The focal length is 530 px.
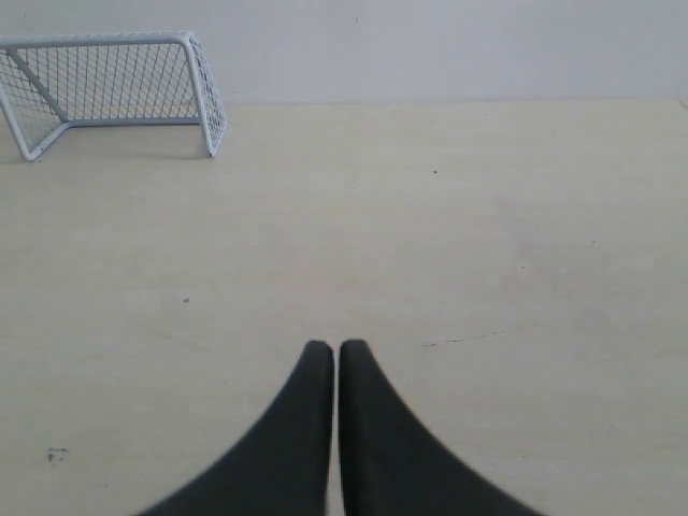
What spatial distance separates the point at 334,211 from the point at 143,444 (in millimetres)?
254

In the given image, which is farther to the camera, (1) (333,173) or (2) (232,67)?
(2) (232,67)

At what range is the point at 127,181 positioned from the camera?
0.541 meters

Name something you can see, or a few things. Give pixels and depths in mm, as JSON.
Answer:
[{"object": "goal", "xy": [113, 88], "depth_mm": 656}]

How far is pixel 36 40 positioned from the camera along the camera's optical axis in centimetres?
51.2

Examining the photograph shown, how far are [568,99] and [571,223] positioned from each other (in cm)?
29.4

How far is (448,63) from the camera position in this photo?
2.167ft

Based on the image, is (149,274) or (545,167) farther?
(545,167)

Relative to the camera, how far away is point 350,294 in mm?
390

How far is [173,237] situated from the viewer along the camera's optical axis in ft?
1.497

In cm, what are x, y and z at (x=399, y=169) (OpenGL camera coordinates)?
(5.8, 7.0, -54.6)

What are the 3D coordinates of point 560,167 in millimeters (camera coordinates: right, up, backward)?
(220, 70, -539)

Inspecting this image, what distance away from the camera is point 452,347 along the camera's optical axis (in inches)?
13.63

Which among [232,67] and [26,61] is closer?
[26,61]

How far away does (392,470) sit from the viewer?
0.069 metres

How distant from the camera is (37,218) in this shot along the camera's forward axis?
1.598 feet

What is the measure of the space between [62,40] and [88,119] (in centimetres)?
16.1

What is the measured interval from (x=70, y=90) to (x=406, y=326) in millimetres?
524
